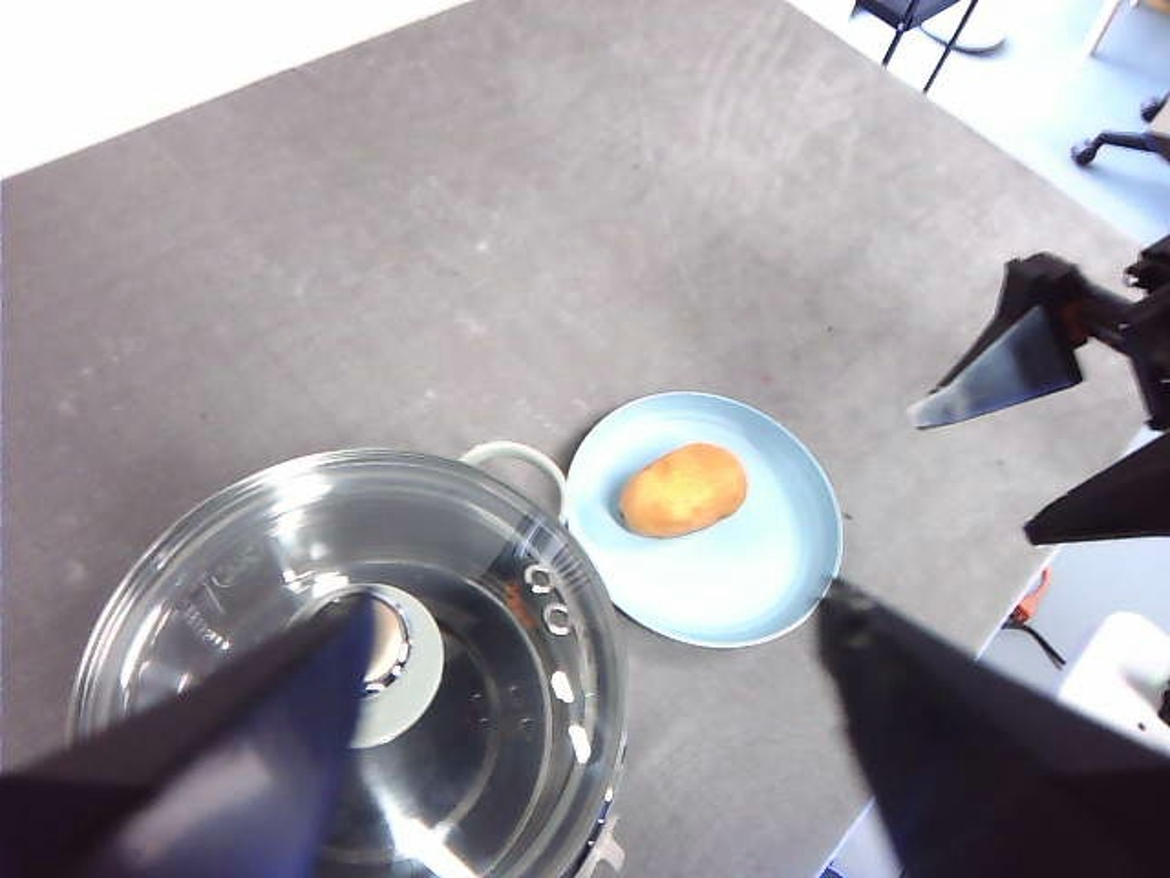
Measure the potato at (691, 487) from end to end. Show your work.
Real span ≈ 8.9 cm
Opposite edges: (626, 520), (739, 464)
Span in pixels = √((739 − 626)² + (520 − 464)²) = 126 px
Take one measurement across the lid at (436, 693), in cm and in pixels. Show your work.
Real span ≈ 24.9 cm
Opposite edges: (163, 536), (606, 791)
Span in pixels = √((606 − 163)² + (791 − 536)²) = 511 px
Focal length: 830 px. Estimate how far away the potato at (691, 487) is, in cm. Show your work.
Depth = focal length × real span ÷ span in pixels = 830 × 8.9 ÷ 126 = 58.6 cm
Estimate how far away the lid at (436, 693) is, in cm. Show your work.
Depth = focal length × real span ÷ span in pixels = 830 × 24.9 ÷ 511 = 40.4 cm
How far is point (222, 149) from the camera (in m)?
0.724
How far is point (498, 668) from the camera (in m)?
0.425
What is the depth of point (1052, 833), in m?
0.077
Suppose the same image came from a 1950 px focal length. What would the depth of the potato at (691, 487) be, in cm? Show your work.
Depth = focal length × real span ÷ span in pixels = 1950 × 8.9 ÷ 126 = 137.7 cm
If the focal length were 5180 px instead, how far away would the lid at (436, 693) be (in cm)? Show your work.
Depth = focal length × real span ÷ span in pixels = 5180 × 24.9 ÷ 511 = 252.4 cm
